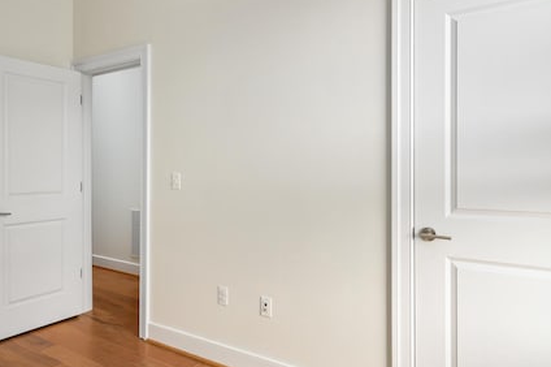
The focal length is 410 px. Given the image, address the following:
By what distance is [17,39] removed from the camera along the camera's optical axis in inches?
118

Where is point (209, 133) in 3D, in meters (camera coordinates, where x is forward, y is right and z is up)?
(2.73, -0.45, 0.34)

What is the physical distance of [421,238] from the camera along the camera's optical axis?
2098mm

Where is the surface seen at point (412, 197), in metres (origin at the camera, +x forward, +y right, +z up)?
(2.11, 0.65, -0.06)

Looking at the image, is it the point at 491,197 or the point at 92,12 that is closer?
the point at 491,197

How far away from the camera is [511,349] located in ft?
6.42

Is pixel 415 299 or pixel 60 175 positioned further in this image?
pixel 60 175

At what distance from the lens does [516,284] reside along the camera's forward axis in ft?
6.36

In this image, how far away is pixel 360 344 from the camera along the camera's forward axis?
227 centimetres

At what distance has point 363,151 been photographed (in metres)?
2.22

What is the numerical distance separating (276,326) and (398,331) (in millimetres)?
713

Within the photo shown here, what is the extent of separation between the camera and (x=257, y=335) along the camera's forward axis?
8.48 feet

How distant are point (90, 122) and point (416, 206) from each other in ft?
9.14

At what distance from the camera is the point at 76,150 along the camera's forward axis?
337 centimetres

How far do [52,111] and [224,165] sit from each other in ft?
5.32

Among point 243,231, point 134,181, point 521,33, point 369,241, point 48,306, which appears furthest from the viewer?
point 134,181

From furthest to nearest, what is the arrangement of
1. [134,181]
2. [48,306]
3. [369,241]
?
1. [134,181]
2. [48,306]
3. [369,241]

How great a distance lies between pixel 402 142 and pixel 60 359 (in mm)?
2514

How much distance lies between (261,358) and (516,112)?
188 cm

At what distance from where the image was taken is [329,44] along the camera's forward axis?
2280 mm

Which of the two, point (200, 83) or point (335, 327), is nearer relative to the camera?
point (335, 327)

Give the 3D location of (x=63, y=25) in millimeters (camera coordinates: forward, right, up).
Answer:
(3355, -1856, 1379)

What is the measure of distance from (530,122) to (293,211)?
120cm
